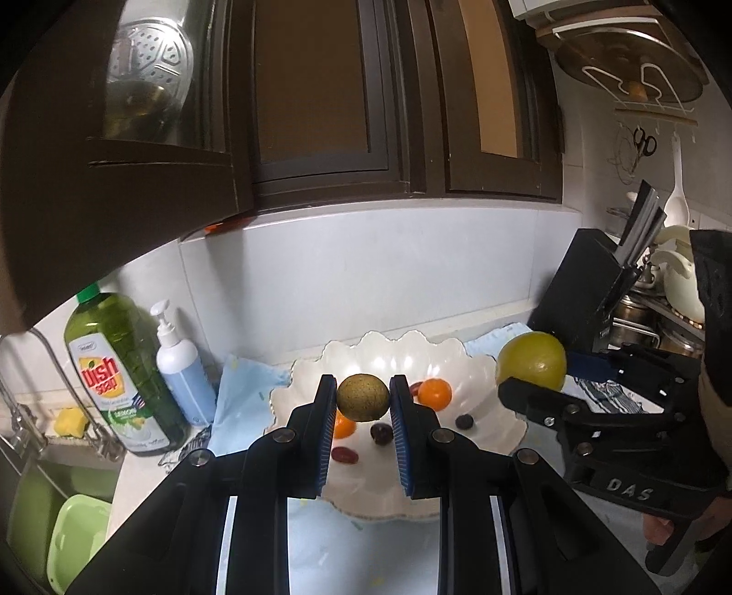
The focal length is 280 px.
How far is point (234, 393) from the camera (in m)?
0.355
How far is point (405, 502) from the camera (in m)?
0.212
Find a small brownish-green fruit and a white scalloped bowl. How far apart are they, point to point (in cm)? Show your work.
Small brownish-green fruit: pixel (362, 397), depth ≈ 11.0 cm
White scalloped bowl: pixel (367, 490), depth ≈ 24.6 cm
Difference across the image ≈ 14.9 cm
Depth difference = 24.6 - 11.0 = 13.6 cm
Total distance = √(difference across the image² + depth difference²) = √(14.9² + 13.6²) = 20.2 cm
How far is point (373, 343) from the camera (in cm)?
41.2
